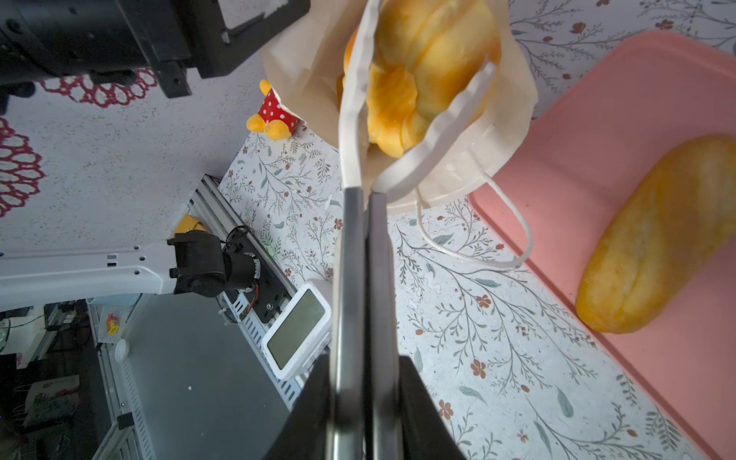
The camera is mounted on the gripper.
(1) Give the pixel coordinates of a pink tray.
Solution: (x=637, y=100)
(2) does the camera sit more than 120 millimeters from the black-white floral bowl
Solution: I don't see the black-white floral bowl anywhere in the frame.
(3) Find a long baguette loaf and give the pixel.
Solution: (x=656, y=235)
